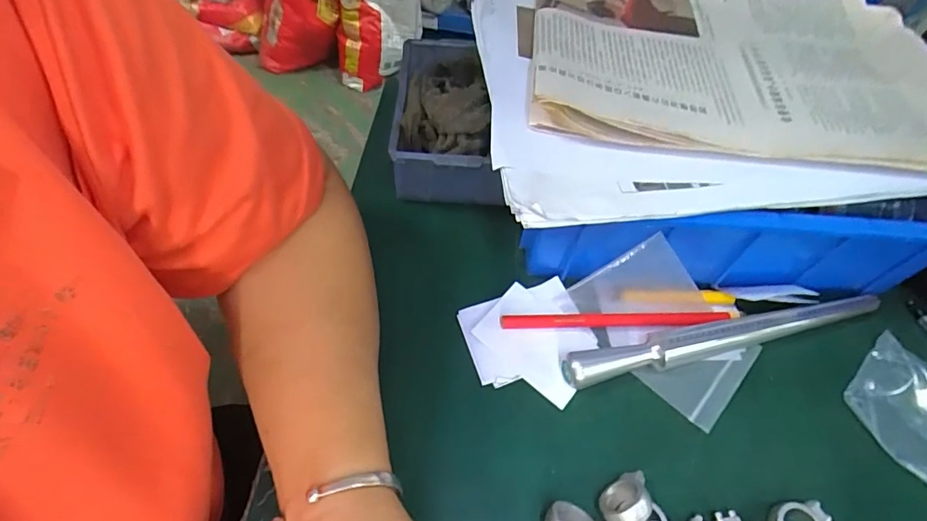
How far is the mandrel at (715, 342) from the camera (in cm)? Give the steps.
Edge pixels: (563, 374), (879, 300)
True size ~ 21.4 cm
Size in pixels = sqrt((879 - 563)**2 + (374 - 300)**2) = 325 px
Focal length ~ 480 px
Distance = focal length * true size / size in pixels = 480 * 21.4 / 325 = 31.6 cm
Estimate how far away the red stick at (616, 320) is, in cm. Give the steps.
Edge pixels: (500, 322), (729, 318)
True size ~ 15.3 cm
Size in pixels = sqrt((729 - 500)**2 + (322 - 318)**2) = 229 px
Distance = focal length * true size / size in pixels = 480 * 15.3 / 229 = 32.1 cm
